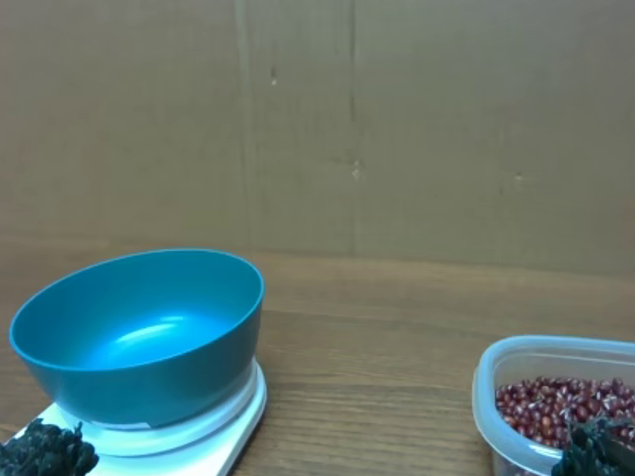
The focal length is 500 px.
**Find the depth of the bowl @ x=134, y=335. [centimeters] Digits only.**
40.6

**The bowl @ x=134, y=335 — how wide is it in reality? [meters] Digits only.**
0.135

